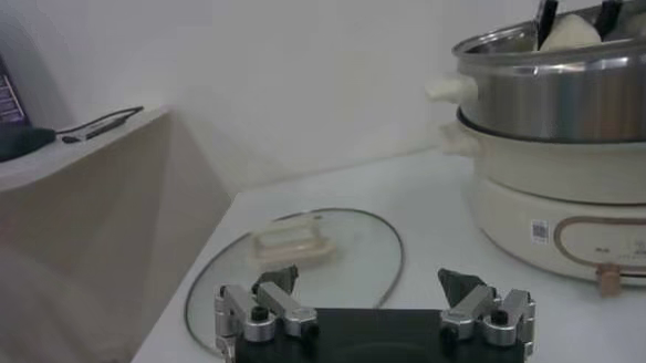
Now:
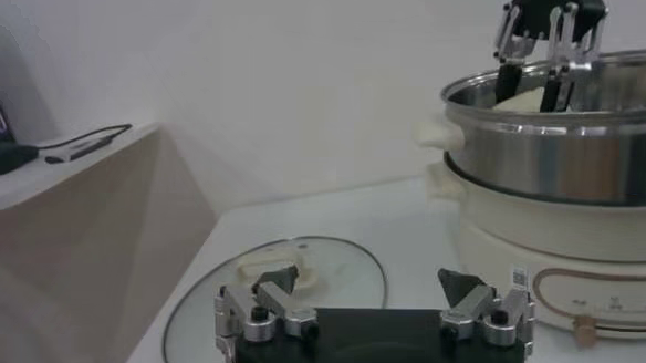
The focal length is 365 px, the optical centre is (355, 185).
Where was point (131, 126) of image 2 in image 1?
[143, 108]
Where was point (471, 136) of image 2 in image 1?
[485, 85]
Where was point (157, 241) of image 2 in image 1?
[175, 224]
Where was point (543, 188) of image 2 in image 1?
[561, 131]
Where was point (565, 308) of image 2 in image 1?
[588, 257]
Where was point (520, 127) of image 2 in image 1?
[536, 69]
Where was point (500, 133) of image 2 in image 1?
[515, 77]
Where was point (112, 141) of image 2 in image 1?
[125, 121]
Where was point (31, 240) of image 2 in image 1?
[55, 228]
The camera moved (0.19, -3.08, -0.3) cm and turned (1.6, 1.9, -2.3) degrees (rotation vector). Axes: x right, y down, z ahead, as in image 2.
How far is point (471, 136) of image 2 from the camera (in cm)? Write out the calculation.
Same point in image 1: (485, 85)
Lens distortion: small
With the camera's turn undone = (485, 85) rotated by (-1.6, -1.9, 2.3) degrees = (474, 102)
Parallax in y = 102 - 136 = -34 px
Pixels from centre = 102 - 185 = -83 px
Depth = (focal length × move down - pixels from centre × move ahead) / parallax = (365 × (-3.08) - (-83) × (-0.3)) / (-34) = (-1124.2 - 24.9) / (-34) = -1149.1 / (-34) = 33.8 cm
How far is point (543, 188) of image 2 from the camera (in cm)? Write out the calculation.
Same point in image 1: (561, 131)
Lens distortion: small
With the camera's turn undone = (561, 131) rotated by (-1.6, -1.9, 2.3) degrees = (546, 150)
Parallax in y = 150 - 188 = -38 px
Pixels from centre = 150 - 185 = -35 px
Depth = (focal length × move down - pixels from centre × move ahead) / parallax = (365 × (-3.08) - (-35) × (-0.3)) / (-38) = (-1124.2 - 10.5) / (-38) = -1134.7 / (-38) = 29.9 cm
